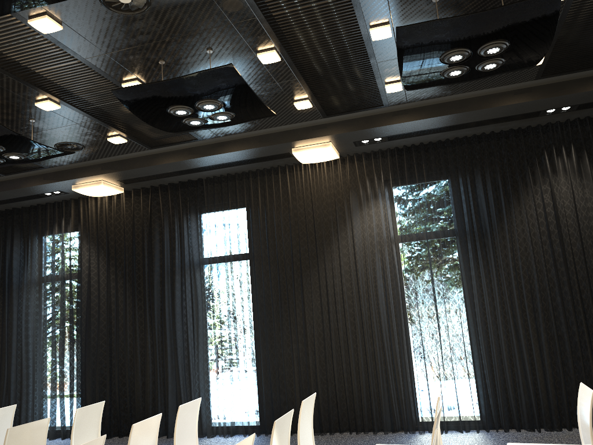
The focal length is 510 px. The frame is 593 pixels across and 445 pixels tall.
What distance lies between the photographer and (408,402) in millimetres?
5982

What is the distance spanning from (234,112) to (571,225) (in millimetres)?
4101

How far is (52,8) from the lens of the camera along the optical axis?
3.52m

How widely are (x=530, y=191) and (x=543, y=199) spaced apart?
17 centimetres

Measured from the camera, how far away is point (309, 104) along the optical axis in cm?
537

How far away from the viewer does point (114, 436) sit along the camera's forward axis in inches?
278

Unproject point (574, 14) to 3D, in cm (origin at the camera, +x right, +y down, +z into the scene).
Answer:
(233, -174, 430)

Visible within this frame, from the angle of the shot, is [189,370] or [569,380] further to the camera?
[189,370]

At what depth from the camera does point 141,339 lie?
7162 millimetres

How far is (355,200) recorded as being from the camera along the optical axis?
6.62m

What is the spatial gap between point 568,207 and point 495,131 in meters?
1.24

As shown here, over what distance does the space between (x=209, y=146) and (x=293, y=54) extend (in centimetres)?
234

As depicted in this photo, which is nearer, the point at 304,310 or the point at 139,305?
the point at 304,310

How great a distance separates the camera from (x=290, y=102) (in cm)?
539

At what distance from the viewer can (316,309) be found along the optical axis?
6.51 m

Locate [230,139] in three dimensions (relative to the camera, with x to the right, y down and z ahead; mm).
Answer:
(-813, -1021, 6355)

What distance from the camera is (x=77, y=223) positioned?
7.76m

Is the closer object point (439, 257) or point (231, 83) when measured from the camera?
point (231, 83)

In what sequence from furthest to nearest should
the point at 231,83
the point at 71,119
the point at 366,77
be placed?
the point at 71,119, the point at 366,77, the point at 231,83

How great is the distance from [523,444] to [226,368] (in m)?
4.02

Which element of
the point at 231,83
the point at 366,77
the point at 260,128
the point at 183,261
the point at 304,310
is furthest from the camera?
the point at 183,261

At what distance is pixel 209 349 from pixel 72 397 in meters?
2.17

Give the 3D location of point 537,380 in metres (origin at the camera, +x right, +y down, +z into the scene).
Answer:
(2.71, 1.78, 5.79)
